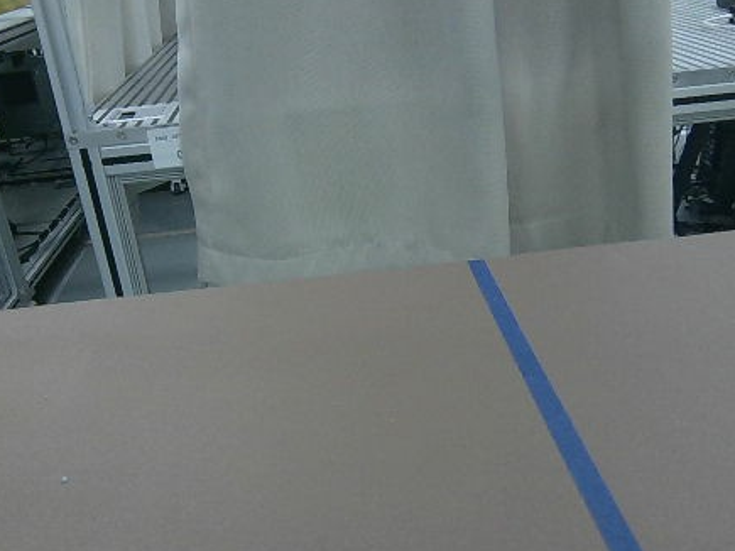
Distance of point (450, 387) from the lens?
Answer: 34.7 cm
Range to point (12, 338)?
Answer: 43.4 cm
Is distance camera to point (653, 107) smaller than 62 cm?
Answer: No
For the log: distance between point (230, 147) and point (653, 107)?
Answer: 51.4 cm
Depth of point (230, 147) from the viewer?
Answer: 98.6 cm
